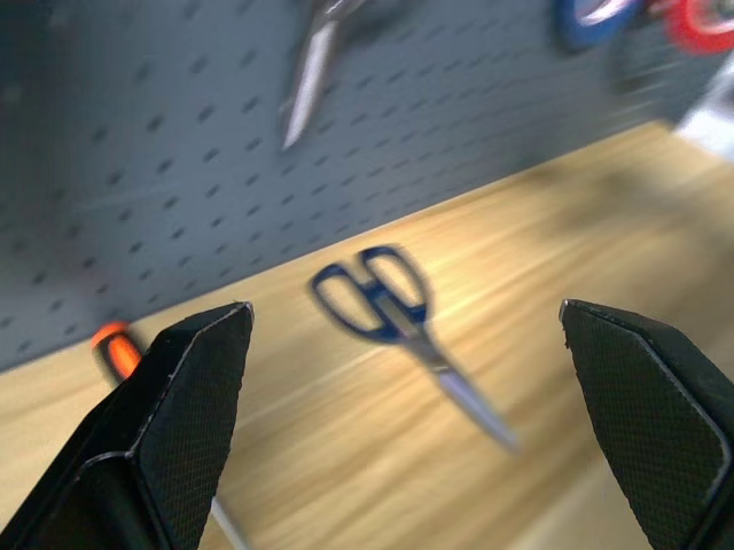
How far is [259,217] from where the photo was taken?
0.983ft

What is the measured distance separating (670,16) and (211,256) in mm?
405

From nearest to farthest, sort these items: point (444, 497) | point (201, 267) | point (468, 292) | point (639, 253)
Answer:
point (444, 497), point (201, 267), point (468, 292), point (639, 253)

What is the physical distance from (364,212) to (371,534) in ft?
0.741

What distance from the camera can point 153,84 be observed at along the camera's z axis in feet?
0.655

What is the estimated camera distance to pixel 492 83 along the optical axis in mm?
334

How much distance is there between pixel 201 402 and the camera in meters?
0.075

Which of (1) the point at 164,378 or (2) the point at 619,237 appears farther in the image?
(2) the point at 619,237

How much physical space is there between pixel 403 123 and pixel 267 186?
0.104m

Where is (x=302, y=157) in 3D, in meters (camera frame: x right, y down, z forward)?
(-0.040, -0.075, 0.282)

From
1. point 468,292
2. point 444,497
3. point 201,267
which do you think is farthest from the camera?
point 468,292

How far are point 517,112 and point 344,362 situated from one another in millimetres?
258

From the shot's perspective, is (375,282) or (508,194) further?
(508,194)

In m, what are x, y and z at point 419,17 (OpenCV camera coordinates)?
(0.030, -0.147, 0.253)

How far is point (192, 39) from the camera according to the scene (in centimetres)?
19.5

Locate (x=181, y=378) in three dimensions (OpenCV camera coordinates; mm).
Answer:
(-29, 16, 70)

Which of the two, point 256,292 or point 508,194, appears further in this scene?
point 508,194

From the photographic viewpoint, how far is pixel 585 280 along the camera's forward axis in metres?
0.377

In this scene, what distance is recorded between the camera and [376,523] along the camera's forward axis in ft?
0.784

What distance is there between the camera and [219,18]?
0.636ft

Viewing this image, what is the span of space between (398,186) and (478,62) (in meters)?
0.106

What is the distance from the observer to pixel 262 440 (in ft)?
0.851

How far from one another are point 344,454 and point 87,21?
0.239 m
